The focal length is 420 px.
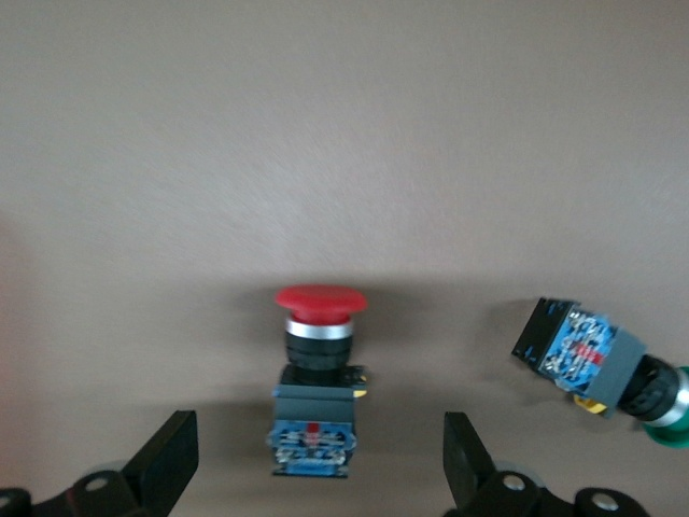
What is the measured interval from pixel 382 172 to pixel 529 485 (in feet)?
0.454

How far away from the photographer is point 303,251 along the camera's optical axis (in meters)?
0.196

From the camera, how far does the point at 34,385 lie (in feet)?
0.631

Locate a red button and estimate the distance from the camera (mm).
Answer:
(314, 357), 172 mm

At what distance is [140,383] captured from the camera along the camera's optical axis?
194 millimetres

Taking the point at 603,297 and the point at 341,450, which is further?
the point at 603,297

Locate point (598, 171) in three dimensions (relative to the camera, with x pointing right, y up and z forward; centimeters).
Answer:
(12.2, 4.4, 20.1)

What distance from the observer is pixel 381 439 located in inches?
7.90

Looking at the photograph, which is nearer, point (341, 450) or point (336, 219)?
point (341, 450)

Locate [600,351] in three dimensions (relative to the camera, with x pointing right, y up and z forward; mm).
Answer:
(108, -38, 178)

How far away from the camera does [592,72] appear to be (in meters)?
0.199

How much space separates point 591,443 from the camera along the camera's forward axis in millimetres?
205

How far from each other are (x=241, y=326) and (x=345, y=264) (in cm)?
5.7

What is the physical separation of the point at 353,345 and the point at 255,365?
0.047 m

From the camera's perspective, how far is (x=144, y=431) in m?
0.195

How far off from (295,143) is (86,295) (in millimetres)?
120

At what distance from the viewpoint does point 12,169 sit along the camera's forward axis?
7.45 inches

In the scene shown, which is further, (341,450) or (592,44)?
(592,44)
